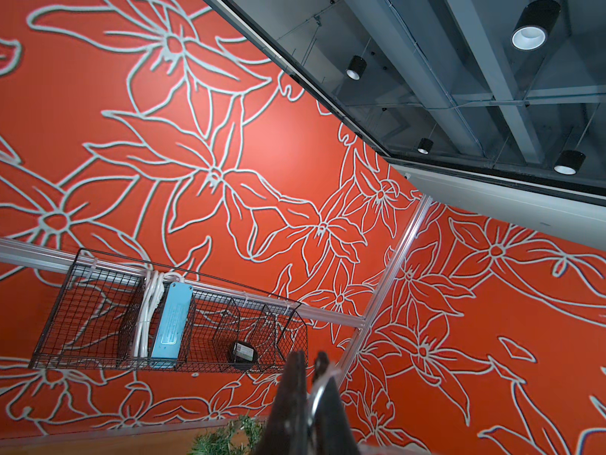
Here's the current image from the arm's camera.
1. Tell me the distance between the point at (x=345, y=241) and the point at (x=286, y=343). (Unit: meters)
0.386 metres
2. From the camera, how far is the point at (x=135, y=36)? (Unit: meters)
0.467 metres
3. Report the depth value at the point at (x=583, y=385). (Unit: meters)
0.568 metres
4. For the point at (x=62, y=406) and the point at (x=135, y=96), how much farther from the camera is the first? (Unit: meters)
0.117 metres
5. Say how far the point at (x=56, y=398) is from the point at (x=62, y=406). (Unit: meters)
0.026 metres
